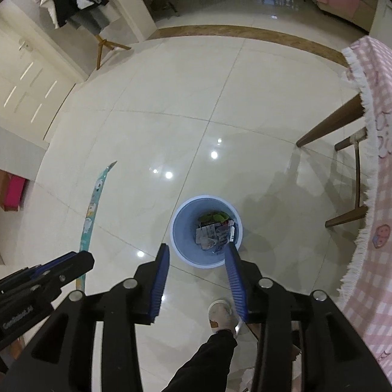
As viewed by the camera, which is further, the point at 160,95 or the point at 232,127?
the point at 160,95

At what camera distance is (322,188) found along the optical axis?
2.475ft

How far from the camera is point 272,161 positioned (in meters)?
0.84

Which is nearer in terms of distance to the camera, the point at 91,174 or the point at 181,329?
the point at 181,329

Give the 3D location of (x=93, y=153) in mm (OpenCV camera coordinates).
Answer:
(-712, -303, 1132)

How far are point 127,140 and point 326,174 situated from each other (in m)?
1.16

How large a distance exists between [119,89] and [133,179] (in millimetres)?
869

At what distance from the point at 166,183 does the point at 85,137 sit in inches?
33.69

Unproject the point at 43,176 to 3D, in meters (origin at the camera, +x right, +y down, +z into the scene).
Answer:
(-1.411, -0.190, 1.277)

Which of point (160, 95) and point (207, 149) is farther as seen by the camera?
point (160, 95)

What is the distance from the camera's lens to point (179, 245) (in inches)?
25.02

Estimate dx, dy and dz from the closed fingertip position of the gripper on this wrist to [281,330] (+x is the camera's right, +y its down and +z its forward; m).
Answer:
(0.031, 0.009, -0.078)

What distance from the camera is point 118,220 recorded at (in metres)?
0.96

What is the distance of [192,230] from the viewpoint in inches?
30.98

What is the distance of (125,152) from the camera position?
41.64 inches

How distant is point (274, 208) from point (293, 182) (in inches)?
6.27

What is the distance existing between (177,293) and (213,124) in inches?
35.46

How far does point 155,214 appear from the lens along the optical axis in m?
0.92

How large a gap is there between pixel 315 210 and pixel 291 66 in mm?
1015

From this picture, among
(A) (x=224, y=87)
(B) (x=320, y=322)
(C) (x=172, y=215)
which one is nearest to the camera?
(B) (x=320, y=322)

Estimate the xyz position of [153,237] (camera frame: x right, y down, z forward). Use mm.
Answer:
(-210, 207, 898)

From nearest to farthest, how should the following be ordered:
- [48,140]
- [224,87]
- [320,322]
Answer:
[320,322]
[224,87]
[48,140]

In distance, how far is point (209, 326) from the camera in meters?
0.73

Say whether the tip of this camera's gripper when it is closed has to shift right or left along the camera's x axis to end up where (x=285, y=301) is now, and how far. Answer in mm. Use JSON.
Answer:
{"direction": "right", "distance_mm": 38}

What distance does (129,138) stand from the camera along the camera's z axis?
107.3 centimetres

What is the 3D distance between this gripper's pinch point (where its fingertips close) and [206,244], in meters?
0.69

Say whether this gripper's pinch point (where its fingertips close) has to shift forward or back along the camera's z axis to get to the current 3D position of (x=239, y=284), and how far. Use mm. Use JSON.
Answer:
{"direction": "back", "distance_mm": 42}
